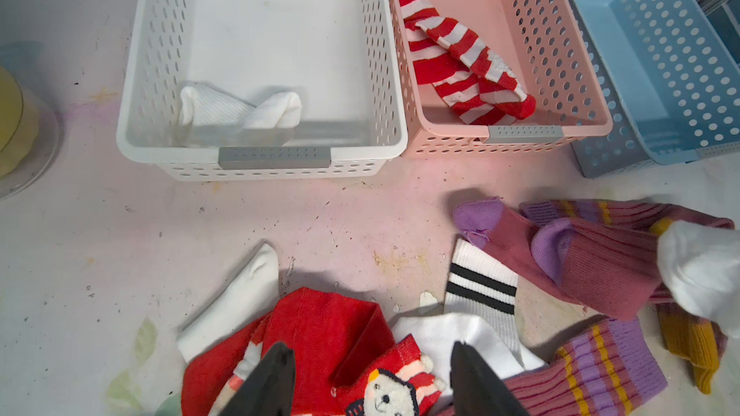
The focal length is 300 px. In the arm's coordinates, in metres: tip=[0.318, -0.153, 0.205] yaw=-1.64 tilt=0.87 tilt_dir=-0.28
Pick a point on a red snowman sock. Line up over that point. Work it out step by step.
Red snowman sock: at (324, 319)
Spot straight below the gripper: (325, 318)
Offset right in the picture ≈ -0.001 m
Offset up in the picture ≈ -0.001 m
Picture right, in the arm's axes = (cos(yaw), sin(yaw)) = (cos(-1.64), sin(-1.64)) = (-0.069, -0.998)
Picture up, in the arm's axes = (-sin(yaw), cos(yaw)) = (0.998, -0.069)
Move = offset right × picture right + offset up × picture up = -0.001 × (-0.069, -0.998) + (-0.001) × (0.998, -0.069) = (-0.001, 0.001) m
New position = tip + move = (0.318, -0.153) + (-0.001, 0.001) = (0.317, -0.152) m
Length of the move = √((-0.001)² + 0.001²) = 0.001 m
Lined up already (within 0.02 m)? 0.001 < 0.02, so yes
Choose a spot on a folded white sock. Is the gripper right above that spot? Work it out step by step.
Folded white sock: at (235, 111)
Spot straight below the gripper: (325, 318)
Offset right in the picture ≈ -0.095 m
Offset up in the picture ≈ 0.174 m
Picture right, in the arm's axes = (cos(yaw), sin(yaw)) = (cos(-1.64), sin(-1.64)) = (-0.069, -0.998)
Picture up, in the arm's axes = (-sin(yaw), cos(yaw)) = (0.998, -0.069)
Move = offset right × picture right + offset up × picture up = -0.095 × (-0.069, -0.998) + 0.174 × (0.998, -0.069) = (0.180, 0.083) m
New position = tip + move = (0.318, -0.153) + (0.180, 0.083) = (0.498, -0.070) m
Length of the move = √(0.180² + 0.083²) = 0.198 m
Lined up (within 0.02 m)? 0.198 ≥ 0.02, so no
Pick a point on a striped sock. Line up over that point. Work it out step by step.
Striped sock: at (457, 55)
Spot straight below the gripper: (325, 318)
Offset right in the picture ≈ 0.128 m
Offset up in the picture ≈ 0.241 m
Picture right, in the arm's axes = (cos(yaw), sin(yaw)) = (cos(-1.64), sin(-1.64)) = (-0.069, -0.998)
Picture up, in the arm's axes = (-sin(yaw), cos(yaw)) = (0.998, -0.069)
Move = offset right × picture right + offset up × picture up = 0.128 × (-0.069, -0.998) + 0.241 × (0.998, -0.069) = (0.232, -0.144) m
New position = tip + move = (0.318, -0.153) + (0.232, -0.144) = (0.550, -0.297) m
Length of the move = √(0.232² + (-0.144)²) = 0.273 m
Lined up already (within 0.02 m)? 0.273 ≥ 0.02, so no
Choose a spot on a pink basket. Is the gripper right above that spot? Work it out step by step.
Pink basket: at (542, 22)
Spot straight below the gripper: (325, 318)
Offset right in the picture ≈ 0.253 m
Offset up in the picture ≈ 0.315 m
Picture right, in the arm's axes = (cos(yaw), sin(yaw)) = (cos(-1.64), sin(-1.64)) = (-0.069, -0.998)
Picture up, in the arm's axes = (-sin(yaw), cos(yaw)) = (0.998, -0.069)
Move = offset right × picture right + offset up × picture up = 0.253 × (-0.069, -0.998) + 0.315 × (0.998, -0.069) = (0.297, -0.274) m
New position = tip + move = (0.318, -0.153) + (0.297, -0.274) = (0.615, -0.427) m
Length of the move = √(0.297² + (-0.274)²) = 0.404 m
Lined up (within 0.02 m)? 0.404 ≥ 0.02, so no
